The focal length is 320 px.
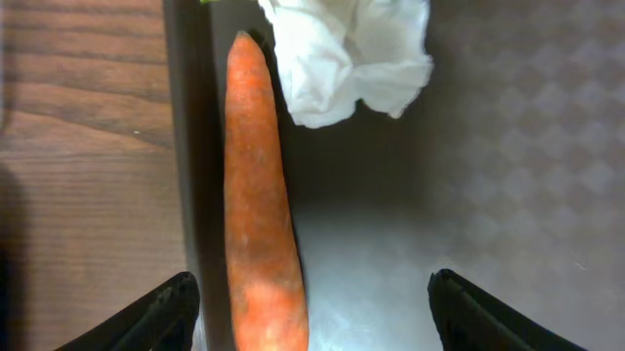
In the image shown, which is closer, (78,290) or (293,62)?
(293,62)

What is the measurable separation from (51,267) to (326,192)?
5.00 inches

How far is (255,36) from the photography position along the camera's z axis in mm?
136

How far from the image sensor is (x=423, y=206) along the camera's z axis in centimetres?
13.8

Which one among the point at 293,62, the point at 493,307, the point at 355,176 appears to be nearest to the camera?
the point at 493,307

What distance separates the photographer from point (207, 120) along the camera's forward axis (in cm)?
13.5

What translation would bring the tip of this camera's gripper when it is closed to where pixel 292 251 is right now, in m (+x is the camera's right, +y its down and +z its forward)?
(-0.007, -0.005, 0.024)

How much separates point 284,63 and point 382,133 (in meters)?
0.050

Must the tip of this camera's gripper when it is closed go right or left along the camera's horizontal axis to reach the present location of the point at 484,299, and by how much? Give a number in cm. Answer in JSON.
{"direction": "right", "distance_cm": 4.0}

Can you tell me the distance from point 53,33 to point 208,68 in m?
0.071

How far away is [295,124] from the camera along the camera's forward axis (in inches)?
5.40

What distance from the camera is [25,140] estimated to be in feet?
0.455

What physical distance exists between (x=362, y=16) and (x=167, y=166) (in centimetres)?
10.1

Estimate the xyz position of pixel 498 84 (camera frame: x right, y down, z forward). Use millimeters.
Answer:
(80, -40, 138)

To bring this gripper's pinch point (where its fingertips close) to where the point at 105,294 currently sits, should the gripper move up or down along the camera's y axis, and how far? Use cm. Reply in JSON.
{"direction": "down", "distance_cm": 1.9}

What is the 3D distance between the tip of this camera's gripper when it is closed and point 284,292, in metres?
0.021

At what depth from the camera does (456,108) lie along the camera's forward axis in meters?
0.138

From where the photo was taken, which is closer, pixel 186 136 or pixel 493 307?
pixel 493 307

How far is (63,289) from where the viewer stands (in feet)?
0.459

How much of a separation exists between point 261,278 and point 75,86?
4.65 inches

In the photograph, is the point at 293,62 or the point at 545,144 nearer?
the point at 293,62

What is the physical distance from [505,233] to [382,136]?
0.228 feet

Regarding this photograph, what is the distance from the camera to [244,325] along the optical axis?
0.367ft

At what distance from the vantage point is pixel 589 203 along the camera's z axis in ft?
0.456

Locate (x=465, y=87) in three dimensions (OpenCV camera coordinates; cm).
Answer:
(6.6, -3.9, 13.8)

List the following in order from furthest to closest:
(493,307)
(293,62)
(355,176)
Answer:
1. (355,176)
2. (293,62)
3. (493,307)

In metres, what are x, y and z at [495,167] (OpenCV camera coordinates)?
(0.079, -0.004, 0.138)
